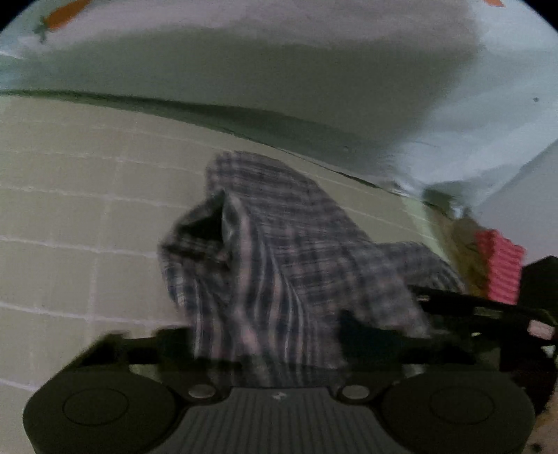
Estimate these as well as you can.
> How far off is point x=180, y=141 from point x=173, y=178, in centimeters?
6.2
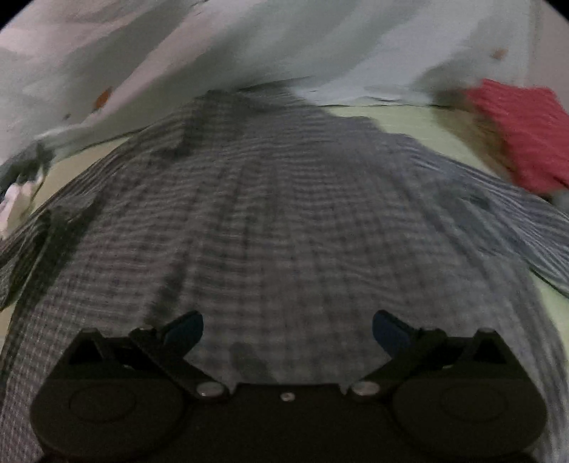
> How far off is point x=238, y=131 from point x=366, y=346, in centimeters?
32.8
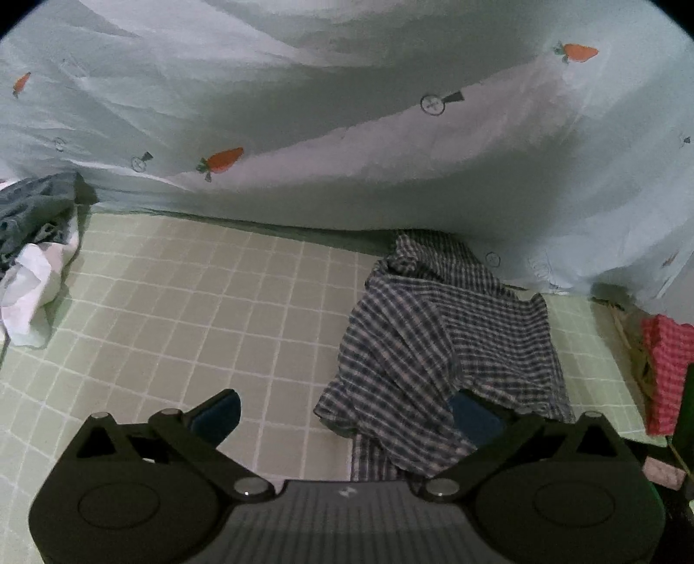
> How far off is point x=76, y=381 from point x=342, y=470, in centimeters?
27.3
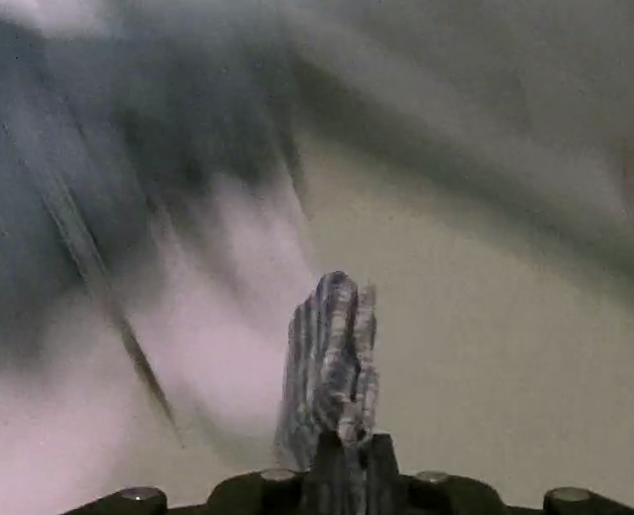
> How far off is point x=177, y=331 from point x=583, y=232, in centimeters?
31.5
